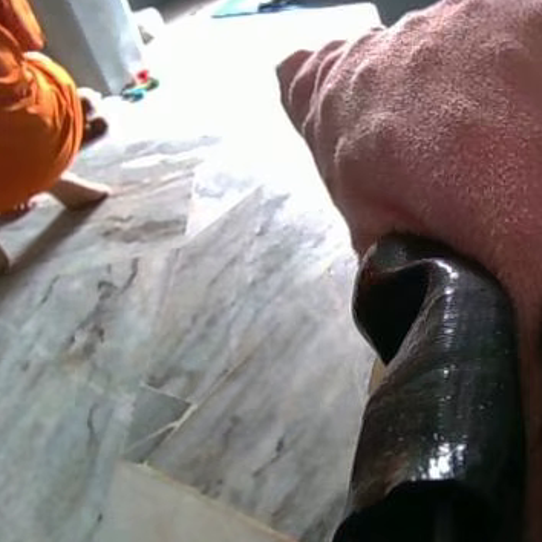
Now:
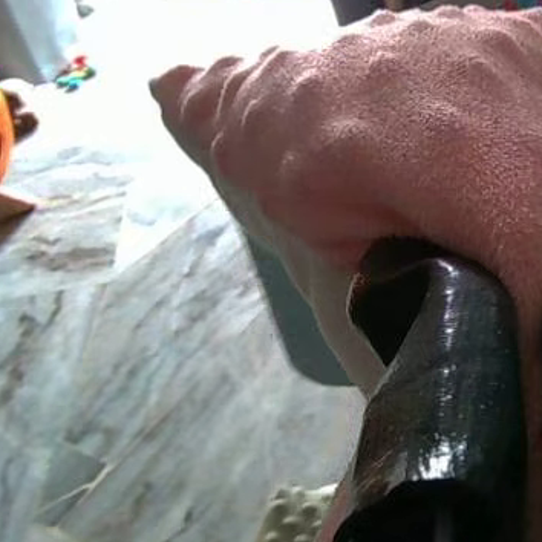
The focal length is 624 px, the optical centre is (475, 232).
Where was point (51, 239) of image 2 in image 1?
[124, 217]
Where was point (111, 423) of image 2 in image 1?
[193, 367]
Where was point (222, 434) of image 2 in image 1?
[308, 367]
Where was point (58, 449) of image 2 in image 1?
[143, 393]
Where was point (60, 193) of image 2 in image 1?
[131, 180]
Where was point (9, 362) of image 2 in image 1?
[90, 321]
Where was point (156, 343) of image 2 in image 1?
[233, 294]
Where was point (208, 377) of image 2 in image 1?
[289, 319]
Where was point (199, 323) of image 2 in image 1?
[275, 274]
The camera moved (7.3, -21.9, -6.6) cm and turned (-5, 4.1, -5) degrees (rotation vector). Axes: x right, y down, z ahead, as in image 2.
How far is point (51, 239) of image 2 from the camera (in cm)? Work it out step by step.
In image 1: (124, 217)
Lens distortion: small
Corrected for the turn = (124, 217) rotated by (5, -4.1, 5) degrees = (65, 126)
Parallax in y = 126 − 239 = -113 px
Pixels from centre = 126 − 232 = -106 px
Depth = (focal length × move down − pixels from centre × move ahead) / parallax = (624 × (-21.9) − (-106) × (-6.6)) / (-113) = (-13665.6 − 699.6) / (-113) = -14365.2 / (-113) = 127.1 cm
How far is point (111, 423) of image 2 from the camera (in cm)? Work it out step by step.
In image 1: (193, 367)
Lens distortion: small
Corrected for the turn = (193, 367) rotated by (5, -4.1, 5) degrees = (133, 287)
Parallax in y = 287 − 423 = -136 px
Pixels from centre = 287 − 232 = 55 px
Depth = (focal length × move down − pixels from centre × move ahead) / parallax = (624 × (-21.9) − 55 × (-6.6)) / (-136) = (-13665.6 − (-363)) / (-136) = -13302.6 / (-136) = 97.8 cm
